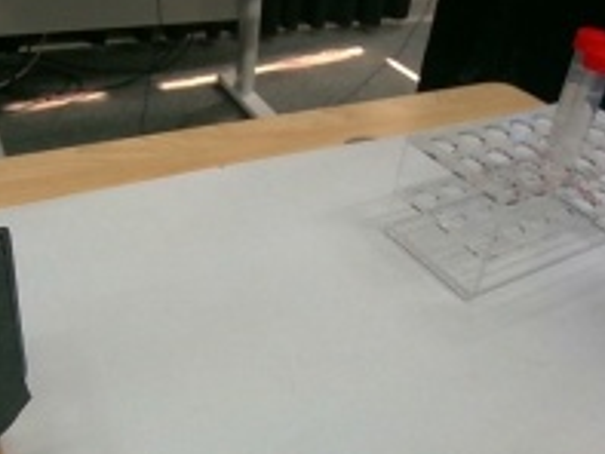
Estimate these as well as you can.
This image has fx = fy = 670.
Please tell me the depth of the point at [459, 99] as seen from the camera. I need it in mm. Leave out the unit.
699

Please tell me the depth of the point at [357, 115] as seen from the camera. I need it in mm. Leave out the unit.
637

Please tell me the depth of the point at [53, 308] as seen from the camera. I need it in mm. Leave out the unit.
350

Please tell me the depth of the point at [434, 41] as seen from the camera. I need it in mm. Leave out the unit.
1626

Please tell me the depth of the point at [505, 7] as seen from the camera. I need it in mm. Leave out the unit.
1520

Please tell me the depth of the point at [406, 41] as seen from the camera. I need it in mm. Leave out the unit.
2641

